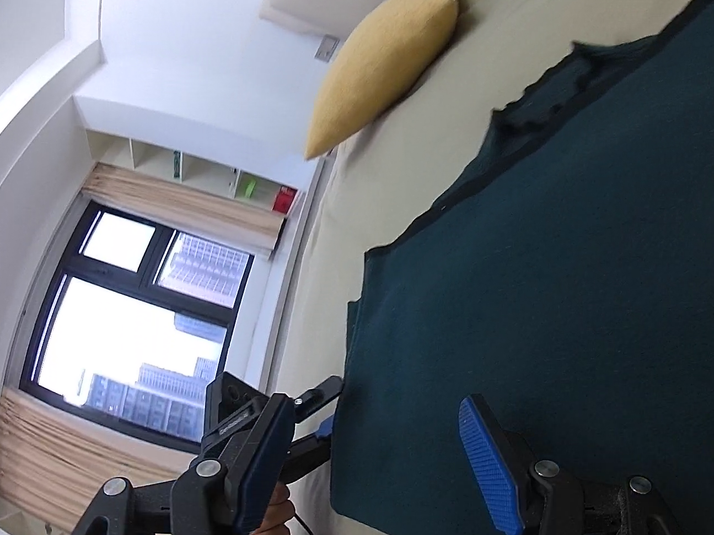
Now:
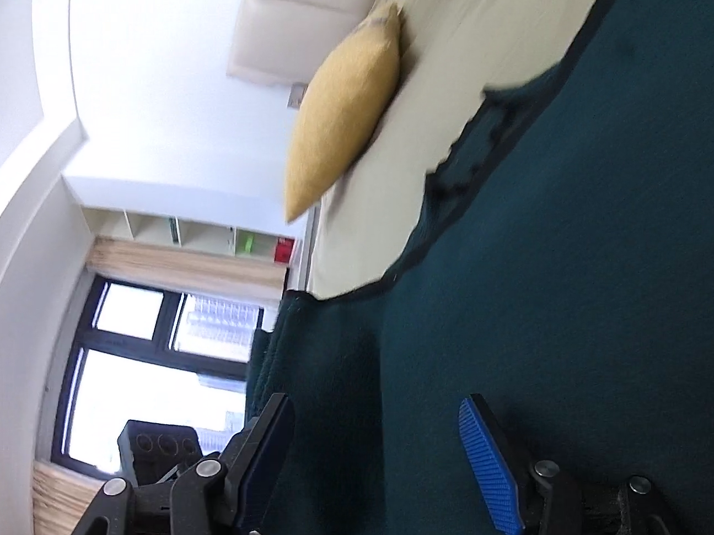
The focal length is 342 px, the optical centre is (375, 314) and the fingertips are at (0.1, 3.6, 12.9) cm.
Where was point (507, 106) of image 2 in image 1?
[595, 60]
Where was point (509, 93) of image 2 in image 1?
[599, 50]
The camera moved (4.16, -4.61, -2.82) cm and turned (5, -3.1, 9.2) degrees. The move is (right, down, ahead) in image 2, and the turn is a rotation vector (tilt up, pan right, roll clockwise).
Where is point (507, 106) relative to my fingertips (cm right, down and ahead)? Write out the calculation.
Match in image 1: (595, 60)
Lens distortion: too large to triangulate
Depth ≈ 15.9 cm
Right of the camera ≈ 7.6 cm
Down from the camera ≈ -12.0 cm
From the fingertips = (right, down, depth) − fingertips = (7.6, -12.0, 15.9) − (0.1, 3.6, 12.9) = (7.5, -15.6, 3.0) cm
Is that point where the fingertips would close? no
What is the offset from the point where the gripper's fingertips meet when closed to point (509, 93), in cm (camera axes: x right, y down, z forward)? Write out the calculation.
Match in image 1: (599, 50)
Lens distortion: too large to triangulate
Depth ≈ 15.9 cm
Right of the camera ≈ 7.9 cm
Down from the camera ≈ -13.0 cm
From the fingertips = (right, down, depth) − fingertips = (7.9, -13.0, 15.9) − (0.1, 3.6, 12.9) = (7.8, -16.6, 3.0) cm
Is that point where the fingertips would close? no
